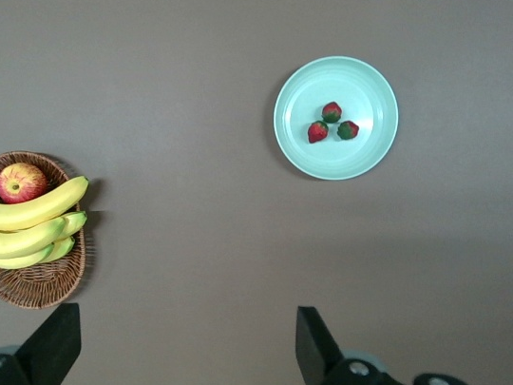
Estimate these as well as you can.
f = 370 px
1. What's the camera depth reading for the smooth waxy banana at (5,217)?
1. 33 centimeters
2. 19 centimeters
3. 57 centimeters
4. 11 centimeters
3. 57 centimeters
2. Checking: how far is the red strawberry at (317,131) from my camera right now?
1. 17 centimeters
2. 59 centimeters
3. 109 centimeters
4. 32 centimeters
2. 59 centimeters
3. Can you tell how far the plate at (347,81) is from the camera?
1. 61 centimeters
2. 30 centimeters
1. 61 centimeters
